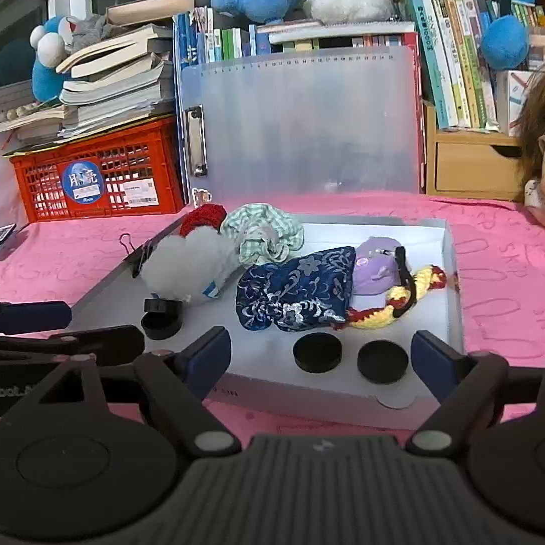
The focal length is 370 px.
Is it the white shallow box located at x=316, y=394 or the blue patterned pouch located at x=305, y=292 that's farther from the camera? blue patterned pouch
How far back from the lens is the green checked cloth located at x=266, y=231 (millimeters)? 342
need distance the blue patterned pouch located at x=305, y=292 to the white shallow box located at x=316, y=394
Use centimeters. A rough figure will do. 9
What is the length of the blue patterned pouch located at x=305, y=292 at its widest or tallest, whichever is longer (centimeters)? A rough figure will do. 9
